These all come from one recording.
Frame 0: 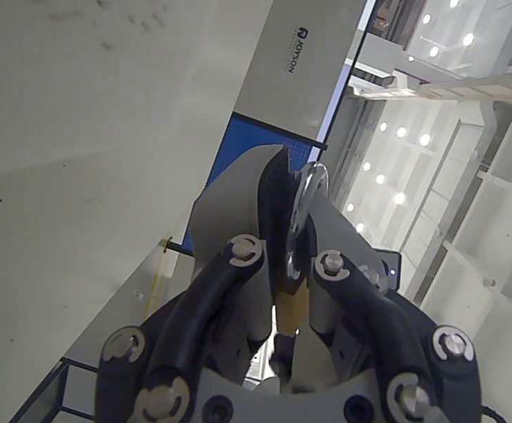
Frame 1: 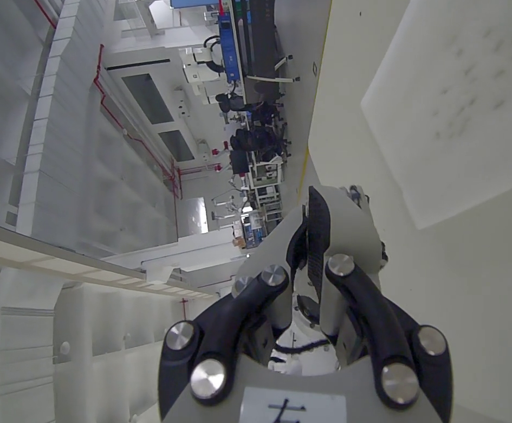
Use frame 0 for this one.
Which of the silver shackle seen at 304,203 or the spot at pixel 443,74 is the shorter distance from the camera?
The silver shackle seen at 304,203
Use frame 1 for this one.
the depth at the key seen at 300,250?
11 centimetres
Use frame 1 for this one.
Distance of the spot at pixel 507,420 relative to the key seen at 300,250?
33 centimetres
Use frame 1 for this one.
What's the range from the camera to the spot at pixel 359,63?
35 centimetres
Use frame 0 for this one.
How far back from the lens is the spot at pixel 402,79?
629 centimetres
